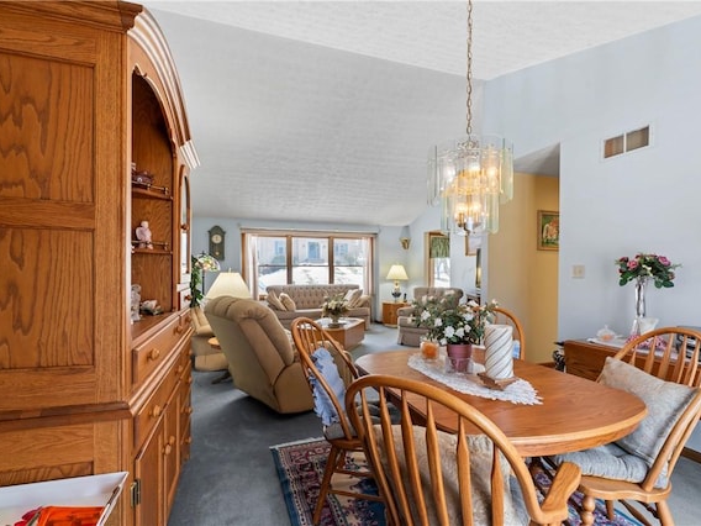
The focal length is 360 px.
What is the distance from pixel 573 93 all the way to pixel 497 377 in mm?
2899

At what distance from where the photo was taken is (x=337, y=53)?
3369 mm

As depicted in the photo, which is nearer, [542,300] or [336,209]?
[542,300]

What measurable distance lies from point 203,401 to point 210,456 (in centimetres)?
106

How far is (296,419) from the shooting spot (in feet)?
9.66

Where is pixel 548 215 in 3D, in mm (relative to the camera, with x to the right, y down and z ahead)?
(2476, -593, 4345)

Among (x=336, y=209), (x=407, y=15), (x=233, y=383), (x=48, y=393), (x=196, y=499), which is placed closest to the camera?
(x=48, y=393)

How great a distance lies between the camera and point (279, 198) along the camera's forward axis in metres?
6.38

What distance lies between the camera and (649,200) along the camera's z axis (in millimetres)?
2504

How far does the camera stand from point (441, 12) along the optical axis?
251cm

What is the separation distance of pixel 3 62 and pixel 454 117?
4315mm

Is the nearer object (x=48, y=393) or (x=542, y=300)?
(x=48, y=393)

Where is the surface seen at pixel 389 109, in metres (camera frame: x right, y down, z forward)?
(0.48, -1.84, 4.28)

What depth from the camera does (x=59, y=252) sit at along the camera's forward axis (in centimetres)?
100

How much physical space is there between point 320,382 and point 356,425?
0.49 meters

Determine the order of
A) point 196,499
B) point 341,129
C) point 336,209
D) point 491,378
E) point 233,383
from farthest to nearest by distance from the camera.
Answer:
point 336,209 > point 341,129 > point 233,383 > point 196,499 > point 491,378

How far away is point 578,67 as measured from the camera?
119 inches

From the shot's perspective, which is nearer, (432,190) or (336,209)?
(432,190)

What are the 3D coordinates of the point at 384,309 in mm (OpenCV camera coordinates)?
(742, 985, 7605)

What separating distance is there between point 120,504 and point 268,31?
10.6ft

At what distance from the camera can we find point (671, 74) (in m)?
2.36

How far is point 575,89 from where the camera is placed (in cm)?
306

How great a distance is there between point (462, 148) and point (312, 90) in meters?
2.14
